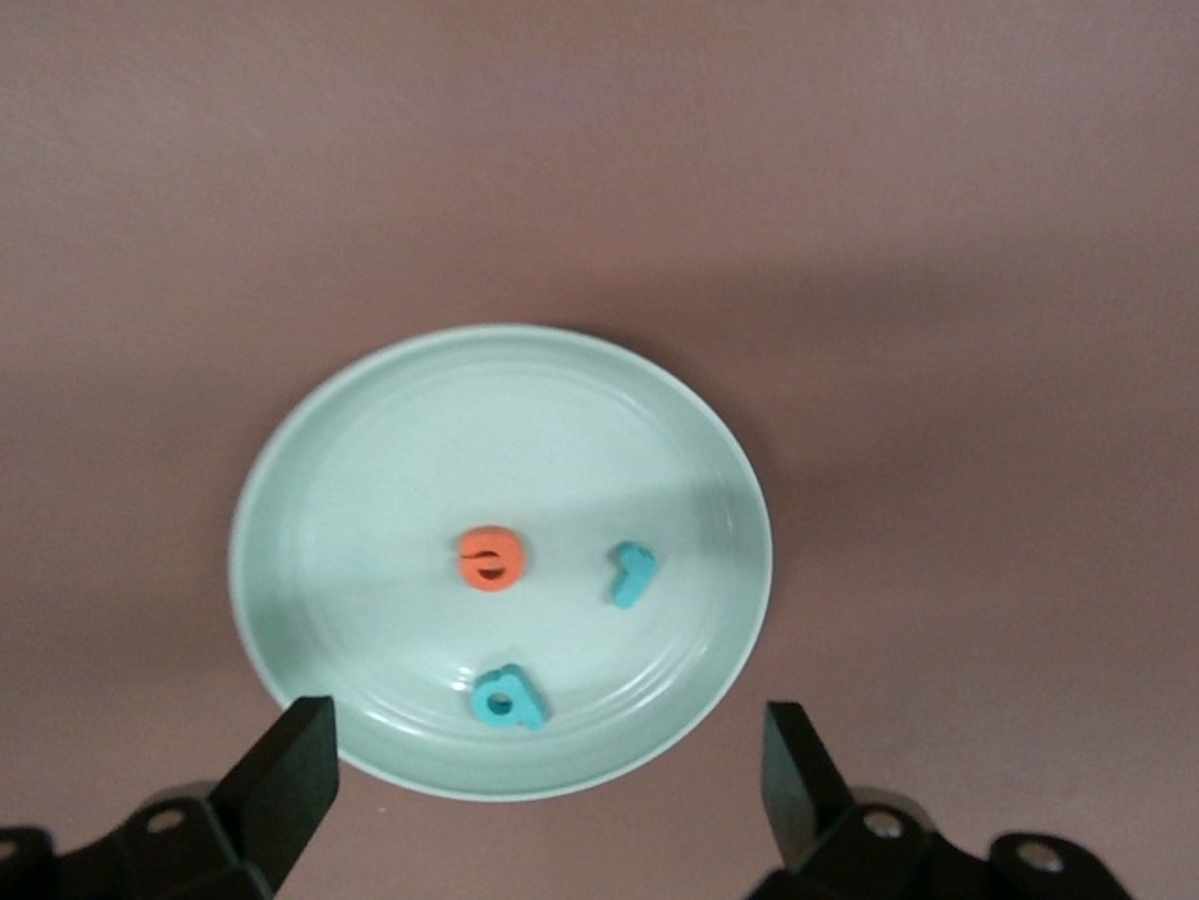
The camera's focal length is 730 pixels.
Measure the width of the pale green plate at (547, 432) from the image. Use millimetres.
197
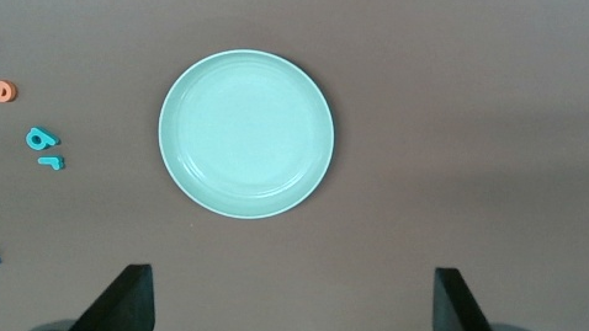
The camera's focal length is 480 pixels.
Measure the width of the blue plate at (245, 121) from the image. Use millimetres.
198
